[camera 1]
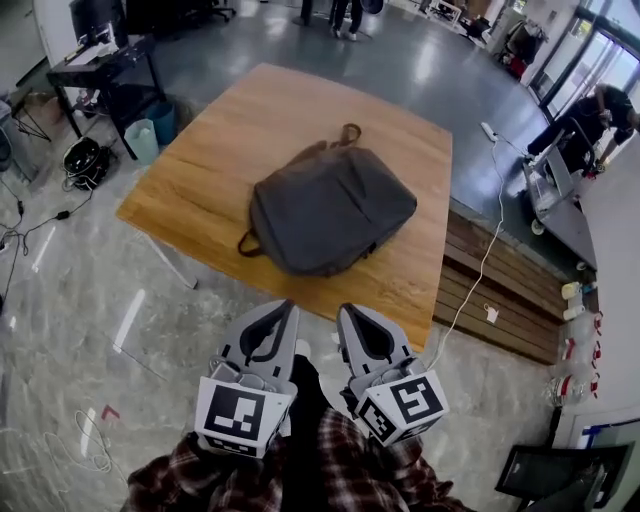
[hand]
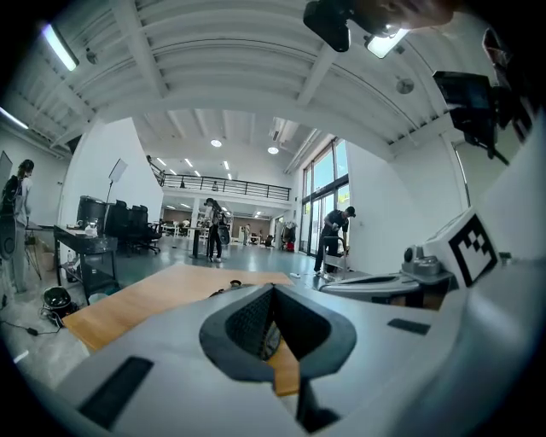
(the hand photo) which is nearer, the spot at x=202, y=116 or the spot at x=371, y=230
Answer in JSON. {"result": "spot at x=371, y=230"}
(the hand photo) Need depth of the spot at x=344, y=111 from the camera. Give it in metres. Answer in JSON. {"result_m": 1.36}
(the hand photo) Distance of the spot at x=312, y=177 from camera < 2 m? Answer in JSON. {"result": false}
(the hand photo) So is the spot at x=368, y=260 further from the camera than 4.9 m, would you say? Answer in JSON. {"result": false}
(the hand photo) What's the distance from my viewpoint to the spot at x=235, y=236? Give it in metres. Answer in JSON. {"result_m": 6.71}
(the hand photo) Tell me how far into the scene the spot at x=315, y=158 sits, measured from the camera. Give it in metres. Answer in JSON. {"result_m": 5.38}
